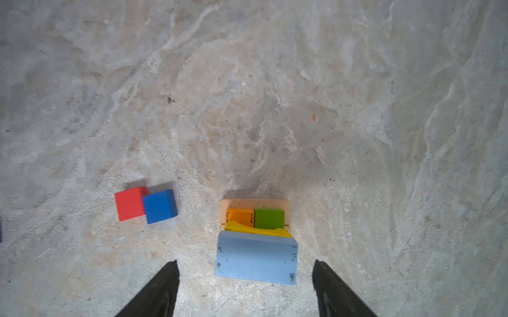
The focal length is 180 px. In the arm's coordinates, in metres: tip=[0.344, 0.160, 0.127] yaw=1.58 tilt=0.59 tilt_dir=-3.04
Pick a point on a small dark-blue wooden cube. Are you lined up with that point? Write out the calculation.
Small dark-blue wooden cube: at (159, 204)
Going straight down, the gripper lands at: (245, 250)
Offset right in the picture ≈ -0.099 m
Offset up in the picture ≈ 0.028 m
Picture right, in the arm's axes = (cos(yaw), sin(yaw)) = (cos(1.58), sin(1.58)) = (-0.009, 1.000)
Picture up, in the arm's axes = (-sin(yaw), cos(yaw)) = (-1.000, -0.009)
Move = offset right × picture right + offset up × picture up = -0.099 × (-0.009, 1.000) + 0.028 × (-1.000, -0.009) = (-0.027, -0.099) m
Goal = tip + move = (0.344, 0.160) + (-0.027, -0.099) = (0.317, 0.061) m
Distance to move = √((-0.027)² + (-0.099)²) = 0.103 m
Lined up (within 0.02 m)? 0.103 ≥ 0.02, so no
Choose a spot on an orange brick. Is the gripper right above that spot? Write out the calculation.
Orange brick: at (242, 216)
Going straight down, the gripper lands at: (245, 250)
Offset right in the picture ≈ -0.006 m
Offset up in the picture ≈ 0.017 m
Picture right, in the arm's axes = (cos(yaw), sin(yaw)) = (cos(1.58), sin(1.58)) = (-0.009, 1.000)
Picture up, in the arm's axes = (-sin(yaw), cos(yaw)) = (-1.000, -0.009)
Move = offset right × picture right + offset up × picture up = -0.006 × (-0.009, 1.000) + 0.017 × (-1.000, -0.009) = (-0.017, -0.006) m
Goal = tip + move = (0.344, 0.160) + (-0.017, -0.006) = (0.327, 0.154) m
Distance to move = √((-0.017)² + (-0.006)²) = 0.018 m
Lined up (within 0.02 m)? 0.018 < 0.02, so yes
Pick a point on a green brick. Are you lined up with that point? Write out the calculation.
Green brick: at (268, 217)
Going straight down, the gripper lands at: (245, 250)
Offset right in the picture ≈ 0.020 m
Offset up in the picture ≈ 0.017 m
Picture right, in the arm's axes = (cos(yaw), sin(yaw)) = (cos(1.58), sin(1.58)) = (-0.009, 1.000)
Picture up, in the arm's axes = (-sin(yaw), cos(yaw)) = (-1.000, -0.009)
Move = offset right × picture right + offset up × picture up = 0.020 × (-0.009, 1.000) + 0.017 × (-1.000, -0.009) = (-0.017, 0.020) m
Goal = tip + move = (0.344, 0.160) + (-0.017, 0.020) = (0.327, 0.180) m
Distance to move = √((-0.017)² + 0.020²) = 0.026 m
Lined up (within 0.02 m)? 0.026 ≥ 0.02, so no
